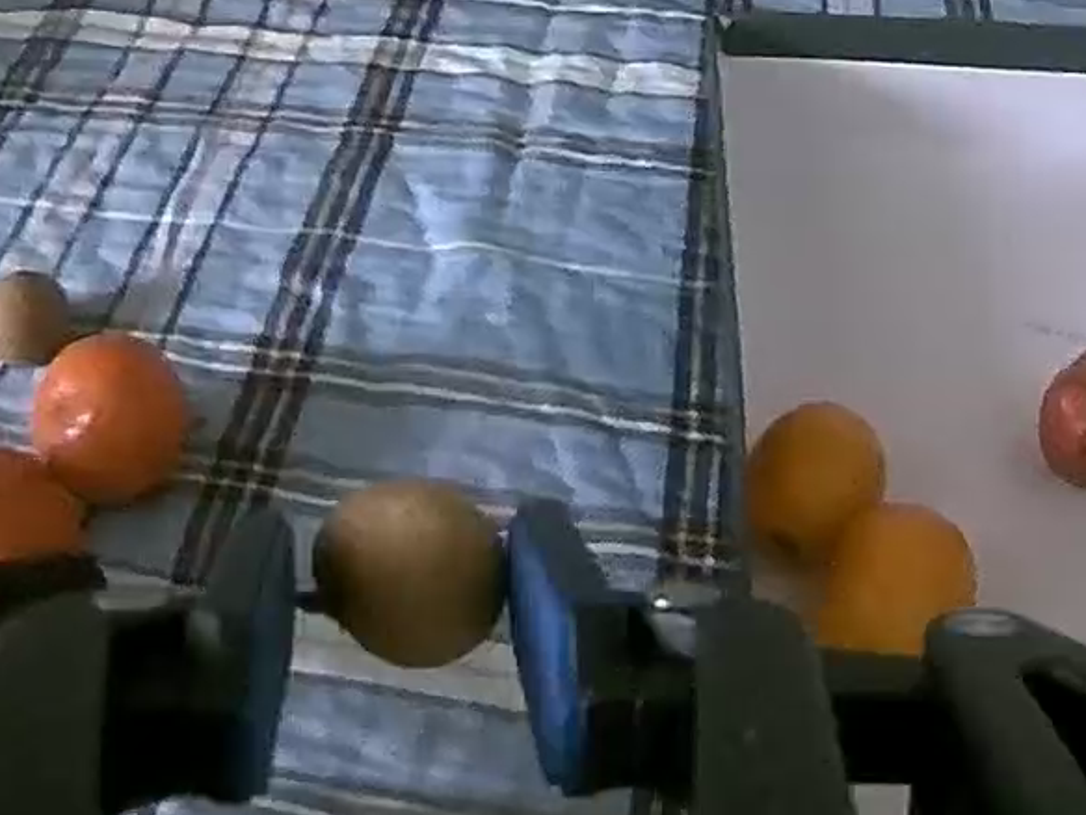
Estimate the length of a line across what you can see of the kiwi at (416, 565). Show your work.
True size ≈ 1.8 cm
Edges: (349, 634), (476, 506)
Size in pixels = √((476 - 349)² + (634 - 506)²) = 180 px
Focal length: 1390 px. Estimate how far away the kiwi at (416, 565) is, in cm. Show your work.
Depth = focal length × true size / size in pixels = 1390 × 1.8 / 180 = 13.9 cm
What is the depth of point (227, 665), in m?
0.10
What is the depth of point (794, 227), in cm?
36.5
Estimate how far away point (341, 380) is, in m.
0.35
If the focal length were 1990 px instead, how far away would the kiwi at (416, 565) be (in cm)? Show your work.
Depth = focal length × true size / size in pixels = 1990 × 1.8 / 180 = 19.9 cm
